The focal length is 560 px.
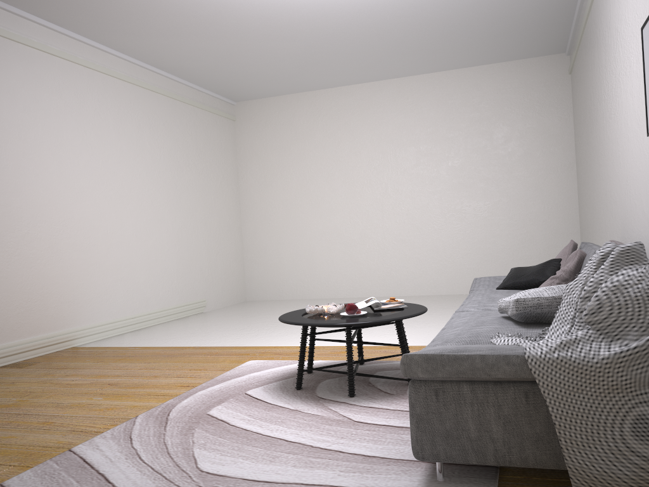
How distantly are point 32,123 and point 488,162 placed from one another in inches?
221

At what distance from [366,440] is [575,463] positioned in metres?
0.98

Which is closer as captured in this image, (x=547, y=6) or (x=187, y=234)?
(x=547, y=6)

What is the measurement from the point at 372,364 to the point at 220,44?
4.29 meters

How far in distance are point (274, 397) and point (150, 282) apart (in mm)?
4077

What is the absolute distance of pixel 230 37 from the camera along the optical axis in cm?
622

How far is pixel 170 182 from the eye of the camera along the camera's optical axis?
7.33 metres

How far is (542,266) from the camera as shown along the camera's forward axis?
4059mm

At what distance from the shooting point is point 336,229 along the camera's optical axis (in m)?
8.62

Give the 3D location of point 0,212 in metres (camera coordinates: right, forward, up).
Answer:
(-3.03, 4.92, 0.27)

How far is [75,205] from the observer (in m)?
5.74

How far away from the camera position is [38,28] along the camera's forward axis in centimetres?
542

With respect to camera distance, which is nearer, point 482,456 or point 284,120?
point 482,456

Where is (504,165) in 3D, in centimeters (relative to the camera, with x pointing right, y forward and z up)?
(220, 785, 109)

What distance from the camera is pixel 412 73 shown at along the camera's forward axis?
8060 mm

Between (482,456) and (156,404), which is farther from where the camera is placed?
(156,404)

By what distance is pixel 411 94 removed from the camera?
26.9 ft

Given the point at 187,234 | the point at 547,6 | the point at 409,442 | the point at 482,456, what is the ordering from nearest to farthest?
the point at 482,456
the point at 409,442
the point at 547,6
the point at 187,234

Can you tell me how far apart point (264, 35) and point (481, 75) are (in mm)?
3270

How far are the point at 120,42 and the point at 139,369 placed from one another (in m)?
3.75

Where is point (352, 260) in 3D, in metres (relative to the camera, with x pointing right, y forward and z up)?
(0.09, 8.56, -0.26)

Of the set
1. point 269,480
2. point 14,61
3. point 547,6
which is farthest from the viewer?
point 547,6

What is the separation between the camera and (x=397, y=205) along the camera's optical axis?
8.32 m
